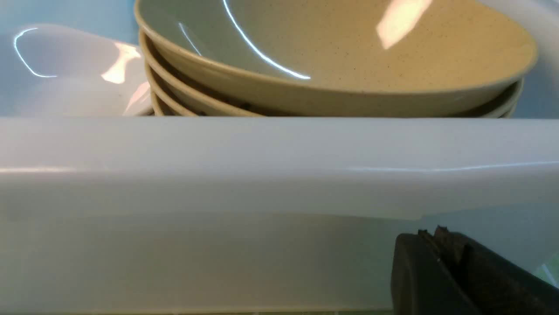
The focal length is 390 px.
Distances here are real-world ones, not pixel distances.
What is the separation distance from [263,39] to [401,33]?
0.104 meters

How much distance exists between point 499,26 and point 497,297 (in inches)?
8.24

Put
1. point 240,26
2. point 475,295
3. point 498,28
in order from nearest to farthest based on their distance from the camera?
point 475,295
point 498,28
point 240,26

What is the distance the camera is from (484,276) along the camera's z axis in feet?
0.295

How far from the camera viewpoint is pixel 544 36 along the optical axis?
0.243 meters

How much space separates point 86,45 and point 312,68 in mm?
176

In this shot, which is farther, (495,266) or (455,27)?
(455,27)

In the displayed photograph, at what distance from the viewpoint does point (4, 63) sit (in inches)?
10.98

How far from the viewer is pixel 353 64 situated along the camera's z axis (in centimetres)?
30.2

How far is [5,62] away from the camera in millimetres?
280

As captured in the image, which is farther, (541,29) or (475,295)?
(541,29)

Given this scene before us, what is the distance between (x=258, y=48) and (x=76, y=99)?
0.140 m

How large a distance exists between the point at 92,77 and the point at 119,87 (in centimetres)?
2.3

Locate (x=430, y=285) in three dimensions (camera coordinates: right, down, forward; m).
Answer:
(0.033, 0.027, 0.088)

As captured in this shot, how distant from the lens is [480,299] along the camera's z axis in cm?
8.7

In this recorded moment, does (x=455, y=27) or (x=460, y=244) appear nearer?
(x=460, y=244)

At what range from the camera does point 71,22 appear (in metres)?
0.382

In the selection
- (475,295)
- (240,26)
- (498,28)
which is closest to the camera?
(475,295)

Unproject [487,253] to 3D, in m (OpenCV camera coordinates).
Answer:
(0.051, 0.022, 0.098)

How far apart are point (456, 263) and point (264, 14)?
0.257 metres

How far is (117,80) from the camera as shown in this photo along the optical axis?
306 mm

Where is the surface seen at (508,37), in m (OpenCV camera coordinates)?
(0.131, -0.072, 0.228)

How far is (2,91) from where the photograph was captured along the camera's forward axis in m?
0.271
